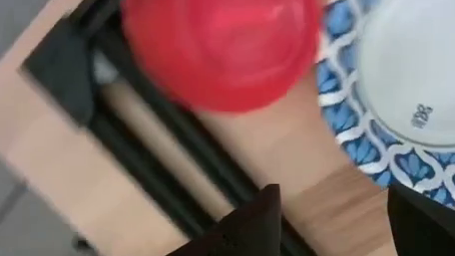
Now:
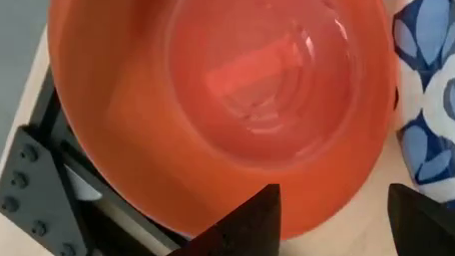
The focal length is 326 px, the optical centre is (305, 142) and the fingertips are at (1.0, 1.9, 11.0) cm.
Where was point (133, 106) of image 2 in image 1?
[157, 13]
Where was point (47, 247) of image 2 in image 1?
[65, 107]
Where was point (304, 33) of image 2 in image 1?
[277, 4]
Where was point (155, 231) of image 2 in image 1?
[148, 110]
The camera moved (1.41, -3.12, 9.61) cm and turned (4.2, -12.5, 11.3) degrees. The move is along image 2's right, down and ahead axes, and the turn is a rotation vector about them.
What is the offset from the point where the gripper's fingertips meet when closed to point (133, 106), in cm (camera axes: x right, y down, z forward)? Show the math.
Match in image 1: (157, 13)
Lens distortion: small
Without the rotation = (157, 13) rotated by (-4.2, 12.5, -11.3) degrees = (221, 70)
Parallax in x = 221 - 133 = 88 px
Pixels from centre = 221 - 305 = -84 px
Depth = (focal length · move right - pixels from centre · move ahead) / parallax = (326 · 1.41 - (-84) · 9.61) / 88 = (459.66 - (-807.24)) / 88 = 1266.9 / 88 = 14.4 cm
Right of the camera = (x - centre x) · depth / focal length = (133 - 305) · 14.4 / 326 = -7.6 cm
Down from the camera = (y - centre y) · depth / focal length = (106 - 142) · 14.4 / 326 = -1.6 cm
Offset = (right, down, depth) - fingertips = (-7.6, -1.6, 14.4) - (1.0, 1.9, 11.0) = (-8.6, -3.5, 3.4) cm
Between the fingers? no
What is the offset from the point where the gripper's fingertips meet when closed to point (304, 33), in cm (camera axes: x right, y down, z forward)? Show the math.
Match in image 1: (277, 4)
Lens distortion: small, but the point shifts too little to triangulate reliably
Depth by eye ≈ 13.1 cm
Right of the camera = (x - centre x) · depth / focal length = (304 - 305) · 13.1 / 326 = 0.0 cm
Down from the camera = (y - centre y) · depth / focal length = (33 - 142) · 13.1 / 326 = -4.4 cm
Offset = (right, down, depth) - fingertips = (0.0, -4.4, 13.1) - (1.0, 1.9, 11.0) = (-1.0, -6.3, 2.1) cm
Between the fingers? no
